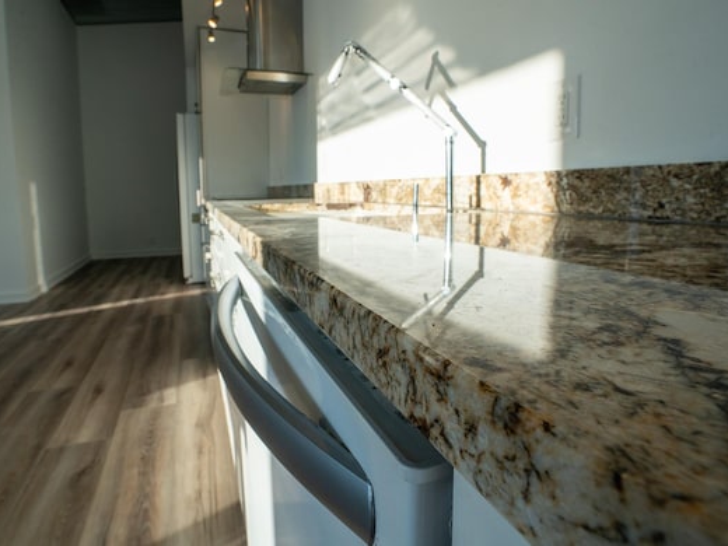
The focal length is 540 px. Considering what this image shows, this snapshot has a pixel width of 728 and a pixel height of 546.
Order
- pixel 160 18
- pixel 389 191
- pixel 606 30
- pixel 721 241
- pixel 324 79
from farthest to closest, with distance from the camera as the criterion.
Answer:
pixel 160 18, pixel 324 79, pixel 389 191, pixel 606 30, pixel 721 241

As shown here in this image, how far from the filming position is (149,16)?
21.5ft

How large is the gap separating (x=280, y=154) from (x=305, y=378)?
13.4 feet

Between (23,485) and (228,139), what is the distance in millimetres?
3431

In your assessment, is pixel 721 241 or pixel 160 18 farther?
pixel 160 18

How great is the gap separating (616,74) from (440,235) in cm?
61

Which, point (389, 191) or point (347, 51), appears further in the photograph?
point (389, 191)

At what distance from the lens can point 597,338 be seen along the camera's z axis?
0.76 ft

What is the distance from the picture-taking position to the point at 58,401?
7.40 ft

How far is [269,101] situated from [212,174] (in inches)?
31.5

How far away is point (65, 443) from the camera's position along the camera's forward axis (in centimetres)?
189

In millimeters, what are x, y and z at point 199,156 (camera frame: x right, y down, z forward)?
(-1504, -1070, 4943)

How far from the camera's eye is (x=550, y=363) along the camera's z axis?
203 millimetres

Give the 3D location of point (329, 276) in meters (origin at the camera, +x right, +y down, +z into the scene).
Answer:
(-0.03, 0.00, 0.43)

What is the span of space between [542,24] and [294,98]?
2.88m

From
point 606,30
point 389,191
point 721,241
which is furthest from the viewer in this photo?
point 389,191

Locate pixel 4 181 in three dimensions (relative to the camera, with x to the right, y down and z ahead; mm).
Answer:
(-2737, -699, 4145)

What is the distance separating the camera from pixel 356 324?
33 cm

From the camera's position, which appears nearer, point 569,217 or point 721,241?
point 721,241

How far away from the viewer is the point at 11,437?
6.32ft

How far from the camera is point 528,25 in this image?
1294 millimetres

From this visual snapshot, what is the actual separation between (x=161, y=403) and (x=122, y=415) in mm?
164

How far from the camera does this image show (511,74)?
4.51 feet
